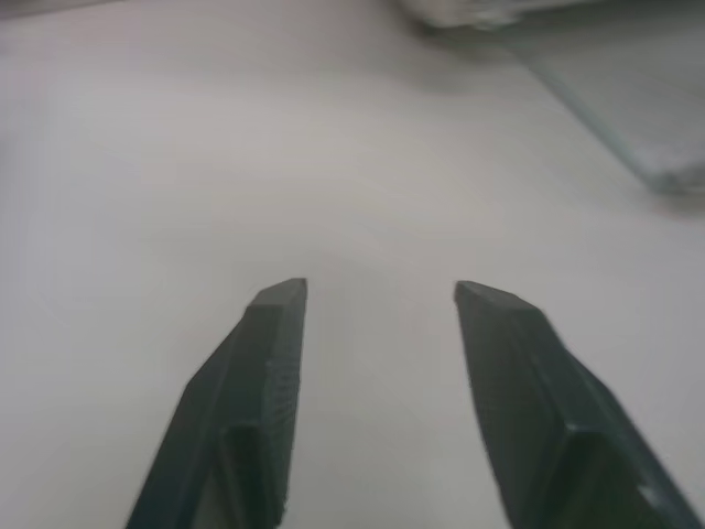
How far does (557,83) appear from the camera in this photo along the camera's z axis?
0.740ft

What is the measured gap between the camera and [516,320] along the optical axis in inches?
2.87

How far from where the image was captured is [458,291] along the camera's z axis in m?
0.094

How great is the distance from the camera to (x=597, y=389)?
6.3 centimetres

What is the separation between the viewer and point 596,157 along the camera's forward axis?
0.199 metres

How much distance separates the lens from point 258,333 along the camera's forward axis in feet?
0.234

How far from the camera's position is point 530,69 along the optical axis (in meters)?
0.233

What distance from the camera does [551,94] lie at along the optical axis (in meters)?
0.224
